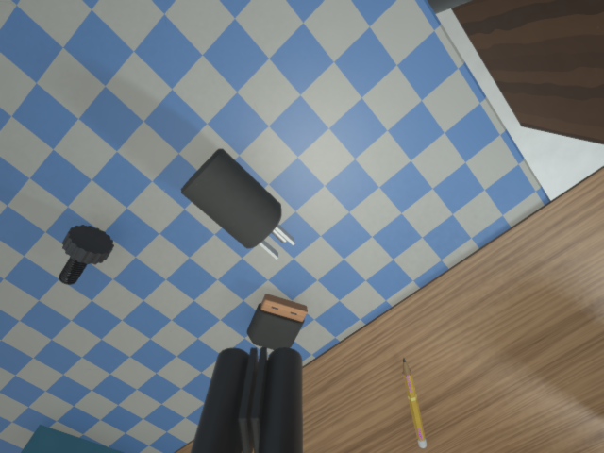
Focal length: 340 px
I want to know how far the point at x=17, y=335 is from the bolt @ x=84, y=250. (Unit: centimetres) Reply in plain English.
11.0 centimetres

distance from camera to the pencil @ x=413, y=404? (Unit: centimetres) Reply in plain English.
27.2 centimetres or so.

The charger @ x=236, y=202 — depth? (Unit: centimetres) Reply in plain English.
Roughly 16.5 centimetres.

